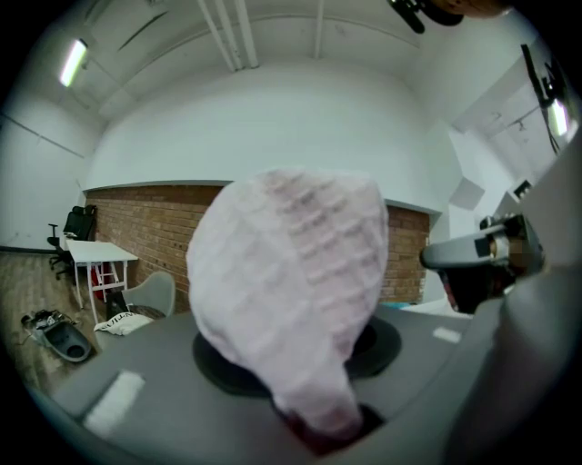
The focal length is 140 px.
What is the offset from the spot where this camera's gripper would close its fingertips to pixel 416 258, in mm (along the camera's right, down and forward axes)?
(887, 176, 676)

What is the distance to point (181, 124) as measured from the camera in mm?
807

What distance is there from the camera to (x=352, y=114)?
774 millimetres

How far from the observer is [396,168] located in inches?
28.46

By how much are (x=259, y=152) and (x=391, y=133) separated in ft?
3.116

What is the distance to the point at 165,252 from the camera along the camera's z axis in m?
0.825

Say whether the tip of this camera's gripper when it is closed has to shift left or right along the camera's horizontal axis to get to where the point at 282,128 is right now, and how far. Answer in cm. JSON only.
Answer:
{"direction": "left", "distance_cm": 7.6}

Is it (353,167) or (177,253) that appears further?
(177,253)

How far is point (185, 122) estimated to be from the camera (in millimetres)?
810

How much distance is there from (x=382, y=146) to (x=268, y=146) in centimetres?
74.6

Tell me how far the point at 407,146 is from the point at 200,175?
1.456 meters

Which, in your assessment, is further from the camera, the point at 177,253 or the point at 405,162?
the point at 177,253

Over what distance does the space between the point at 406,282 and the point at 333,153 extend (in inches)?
40.06

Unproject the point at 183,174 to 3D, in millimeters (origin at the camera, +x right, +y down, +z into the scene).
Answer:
(-747, -357, 753)

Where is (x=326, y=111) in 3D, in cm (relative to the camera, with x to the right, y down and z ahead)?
(24.0, -82.0, 78.1)

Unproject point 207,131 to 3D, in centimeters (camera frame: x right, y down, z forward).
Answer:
(-62.5, -70.6, 78.8)

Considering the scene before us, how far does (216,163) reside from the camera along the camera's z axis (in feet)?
2.470

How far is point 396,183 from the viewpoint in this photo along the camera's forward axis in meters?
0.712

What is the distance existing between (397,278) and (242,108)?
5.471ft

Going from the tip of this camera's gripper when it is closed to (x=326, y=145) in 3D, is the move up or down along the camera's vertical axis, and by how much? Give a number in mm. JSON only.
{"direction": "up", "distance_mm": 548}

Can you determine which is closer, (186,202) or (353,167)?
(353,167)

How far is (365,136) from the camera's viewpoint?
0.751 m

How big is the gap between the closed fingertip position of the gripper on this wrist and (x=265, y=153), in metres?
0.824

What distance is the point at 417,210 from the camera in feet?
2.483

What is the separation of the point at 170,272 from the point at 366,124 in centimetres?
179.8
